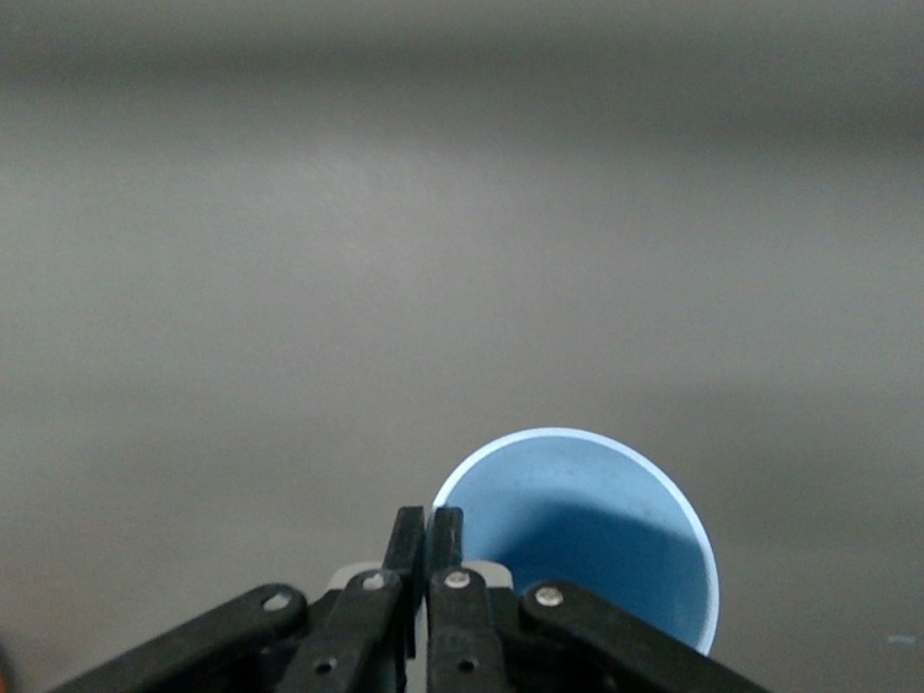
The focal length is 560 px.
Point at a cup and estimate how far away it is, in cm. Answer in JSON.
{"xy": [586, 527], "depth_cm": 19.4}
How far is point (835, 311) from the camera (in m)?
0.480
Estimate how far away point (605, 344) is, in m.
0.514
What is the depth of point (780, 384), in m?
0.496
